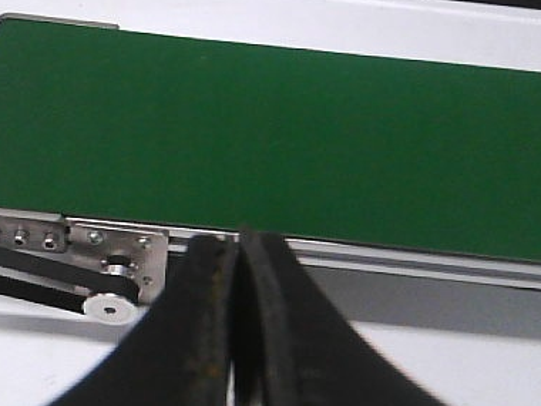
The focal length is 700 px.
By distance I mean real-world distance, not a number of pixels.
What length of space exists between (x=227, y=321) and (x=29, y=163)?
0.29m

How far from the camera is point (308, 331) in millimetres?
85

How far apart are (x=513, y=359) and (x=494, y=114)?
139 millimetres

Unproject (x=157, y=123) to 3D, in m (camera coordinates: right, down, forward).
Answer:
(-0.063, -0.044, 0.386)

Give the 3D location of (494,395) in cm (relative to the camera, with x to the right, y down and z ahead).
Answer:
(11.7, 10.0, 39.2)

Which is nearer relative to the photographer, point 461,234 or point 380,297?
point 461,234

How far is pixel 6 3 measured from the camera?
1.765 feet

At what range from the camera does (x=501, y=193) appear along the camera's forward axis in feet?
1.26

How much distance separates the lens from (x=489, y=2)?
0.62 metres

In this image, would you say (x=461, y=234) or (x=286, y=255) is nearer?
(x=286, y=255)

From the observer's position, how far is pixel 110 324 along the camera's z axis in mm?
386

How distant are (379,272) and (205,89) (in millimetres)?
144

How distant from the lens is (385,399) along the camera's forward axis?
7.2 cm

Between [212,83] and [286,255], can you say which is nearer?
[286,255]

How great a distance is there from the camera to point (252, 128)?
393 millimetres

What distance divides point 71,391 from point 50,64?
0.36 m

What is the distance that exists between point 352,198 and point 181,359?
29.7 cm

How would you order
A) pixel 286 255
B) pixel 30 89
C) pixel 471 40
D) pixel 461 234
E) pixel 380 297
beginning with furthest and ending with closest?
pixel 471 40
pixel 380 297
pixel 30 89
pixel 461 234
pixel 286 255

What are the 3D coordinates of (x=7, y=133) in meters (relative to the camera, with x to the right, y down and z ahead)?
(-0.141, -0.037, 0.368)

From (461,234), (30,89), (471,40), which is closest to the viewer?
(461,234)

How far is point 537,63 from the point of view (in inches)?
22.52

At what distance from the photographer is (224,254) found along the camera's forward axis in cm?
10.9

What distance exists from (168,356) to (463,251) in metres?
0.30
